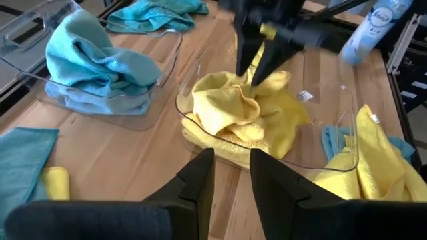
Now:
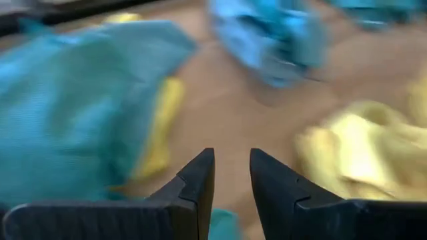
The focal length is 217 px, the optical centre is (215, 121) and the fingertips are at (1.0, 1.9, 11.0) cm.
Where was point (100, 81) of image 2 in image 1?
out of view
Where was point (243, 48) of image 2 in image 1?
[95, 105]
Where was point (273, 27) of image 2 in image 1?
[101, 77]
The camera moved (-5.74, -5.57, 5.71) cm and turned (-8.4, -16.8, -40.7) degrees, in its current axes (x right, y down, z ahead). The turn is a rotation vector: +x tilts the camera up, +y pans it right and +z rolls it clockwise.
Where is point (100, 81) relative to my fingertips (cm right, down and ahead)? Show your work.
Same point in image 1: out of view, so can't triangulate
Estimated depth ≈ 21.9 cm
Right of the camera = (x - centre x) * depth / focal length = (100 - 215) * 21.9 / 217 = -11.6 cm
Down from the camera = (y - centre y) * depth / focal length = (81 - 121) * 21.9 / 217 = -4.0 cm
Offset = (right, down, depth) - fingertips = (-11.6, -4.0, 21.9) - (1.0, 1.9, 11.0) = (-12.6, -5.9, 10.9) cm
Between the fingers? no
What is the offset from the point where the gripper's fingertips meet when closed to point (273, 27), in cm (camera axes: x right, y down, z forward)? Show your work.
Same point in image 1: (101, 77)
Lens distortion: small
Corrected for the turn = (101, 77) rotated by (8.4, 16.8, 40.7) degrees = (228, 7)
Parallax in x = 228 - 273 = -45 px
Pixels from centre = 228 - 215 = 13 px
Depth = (focal length * move right - pixels from centre * move ahead) / parallax = (217 * (-5.74) - 13 * 5.71) / (-45) = (-1245.58 - 74.23) / (-45) = -1319.81 / (-45) = 29.3 cm
Right of the camera ≈ 7.9 cm
Down from the camera ≈ -12.9 cm
Offset = (right, down, depth) - fingertips = (7.9, -12.9, 29.3) - (1.0, 1.9, 11.0) = (6.9, -14.8, 18.3) cm
Between the fingers? no
